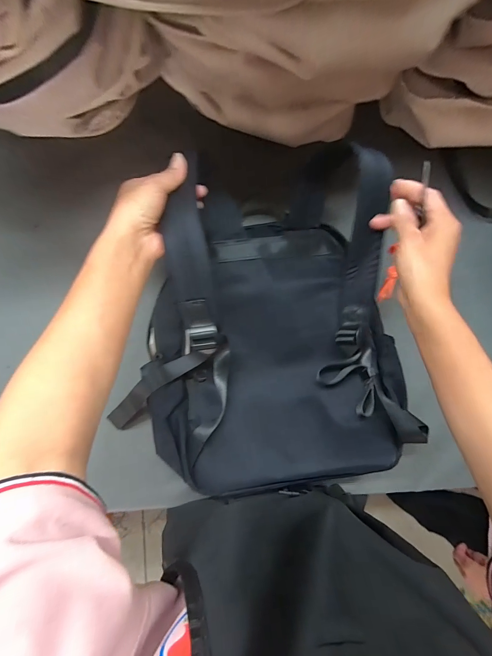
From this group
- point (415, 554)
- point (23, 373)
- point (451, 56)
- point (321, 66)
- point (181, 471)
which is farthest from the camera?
point (451, 56)

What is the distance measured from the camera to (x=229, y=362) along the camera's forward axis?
1.276ft

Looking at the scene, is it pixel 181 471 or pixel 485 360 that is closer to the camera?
pixel 485 360

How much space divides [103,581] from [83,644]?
26 millimetres

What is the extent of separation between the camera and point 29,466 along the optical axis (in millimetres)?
192

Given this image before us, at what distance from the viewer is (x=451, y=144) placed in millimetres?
468

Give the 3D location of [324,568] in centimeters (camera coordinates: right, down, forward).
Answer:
(5.5, 16.9, 19.1)

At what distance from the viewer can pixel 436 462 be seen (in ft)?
1.433

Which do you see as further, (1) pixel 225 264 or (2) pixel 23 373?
(1) pixel 225 264

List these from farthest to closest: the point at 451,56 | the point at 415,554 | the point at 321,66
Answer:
the point at 451,56, the point at 321,66, the point at 415,554

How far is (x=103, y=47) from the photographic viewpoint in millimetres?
305

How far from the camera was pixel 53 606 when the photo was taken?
133 mm

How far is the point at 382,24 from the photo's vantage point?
0.278 m

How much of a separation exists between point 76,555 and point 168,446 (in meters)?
0.215

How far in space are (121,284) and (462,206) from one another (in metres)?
0.556

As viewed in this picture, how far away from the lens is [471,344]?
26.5 centimetres

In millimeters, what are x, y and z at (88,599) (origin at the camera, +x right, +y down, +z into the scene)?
(-83, 143, 144)

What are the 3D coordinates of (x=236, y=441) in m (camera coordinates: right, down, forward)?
(-0.012, 0.144, 0.357)

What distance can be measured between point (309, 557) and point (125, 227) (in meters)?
0.315

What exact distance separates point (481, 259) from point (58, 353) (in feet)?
2.191

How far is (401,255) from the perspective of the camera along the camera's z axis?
0.295m

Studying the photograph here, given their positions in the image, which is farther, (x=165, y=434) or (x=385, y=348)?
(x=385, y=348)

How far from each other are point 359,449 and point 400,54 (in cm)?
41.5
